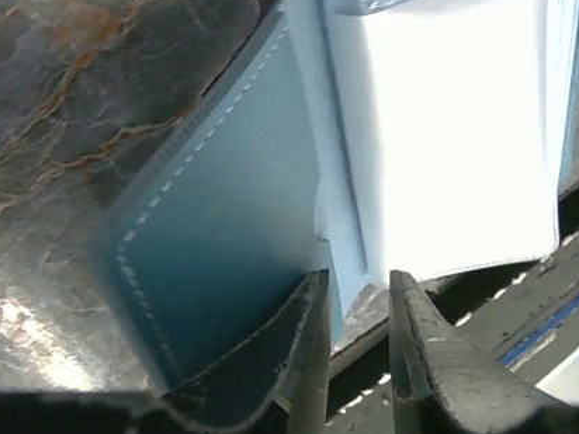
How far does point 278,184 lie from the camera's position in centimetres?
13.5

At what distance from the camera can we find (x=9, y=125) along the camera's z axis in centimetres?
11.3

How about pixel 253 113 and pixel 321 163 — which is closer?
pixel 253 113

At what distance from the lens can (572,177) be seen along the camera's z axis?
23.7cm

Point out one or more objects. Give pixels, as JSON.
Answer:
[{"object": "card holder", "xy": [212, 207]}]

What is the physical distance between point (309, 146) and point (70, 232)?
56 millimetres

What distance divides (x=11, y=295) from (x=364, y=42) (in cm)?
9.1

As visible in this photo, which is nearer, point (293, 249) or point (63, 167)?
point (63, 167)

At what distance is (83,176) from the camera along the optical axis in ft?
0.411

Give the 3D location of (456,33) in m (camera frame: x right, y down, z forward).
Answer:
(0.039, -0.043, 0.138)

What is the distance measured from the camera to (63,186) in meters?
0.124

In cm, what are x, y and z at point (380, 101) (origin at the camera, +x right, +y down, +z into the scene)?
(2.2, -2.8, 14.5)

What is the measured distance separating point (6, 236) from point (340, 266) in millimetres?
88

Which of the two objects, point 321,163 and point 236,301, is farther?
point 321,163

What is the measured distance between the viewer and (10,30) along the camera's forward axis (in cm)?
10.4

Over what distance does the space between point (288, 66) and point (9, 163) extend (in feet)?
0.189

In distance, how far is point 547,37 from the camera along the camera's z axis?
0.145 metres

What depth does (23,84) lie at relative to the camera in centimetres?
11.0
